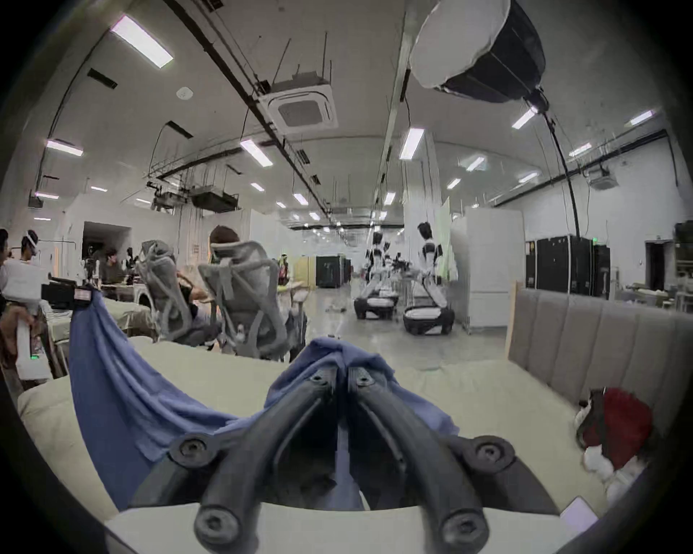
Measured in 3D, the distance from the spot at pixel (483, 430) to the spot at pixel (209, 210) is 8.35 metres.
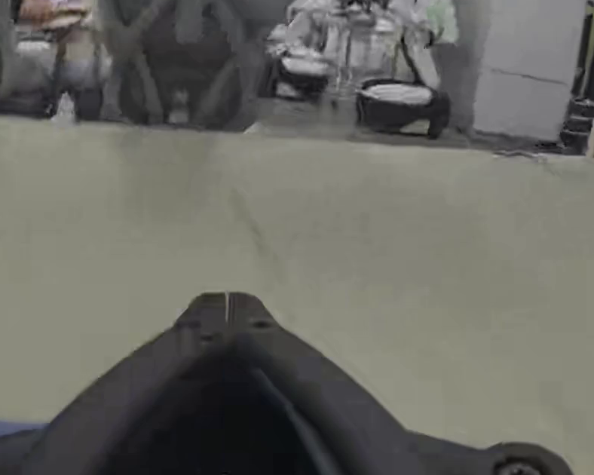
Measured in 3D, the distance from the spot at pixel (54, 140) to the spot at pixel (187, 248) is 0.48 metres.
